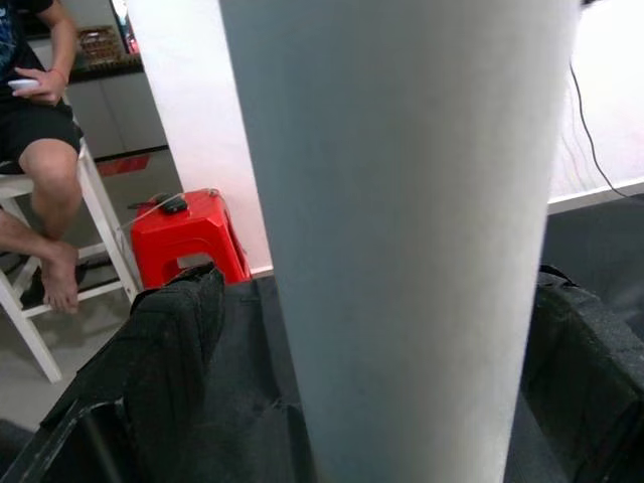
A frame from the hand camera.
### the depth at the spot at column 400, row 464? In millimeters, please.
67 millimeters

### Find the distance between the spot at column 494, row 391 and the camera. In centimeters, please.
6.2 centimeters

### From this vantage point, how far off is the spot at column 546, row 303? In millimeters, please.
78 millimeters

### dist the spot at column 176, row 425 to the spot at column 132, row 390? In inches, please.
0.6 inches

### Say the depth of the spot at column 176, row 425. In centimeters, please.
7.3 centimeters

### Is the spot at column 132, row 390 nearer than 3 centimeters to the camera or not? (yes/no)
No

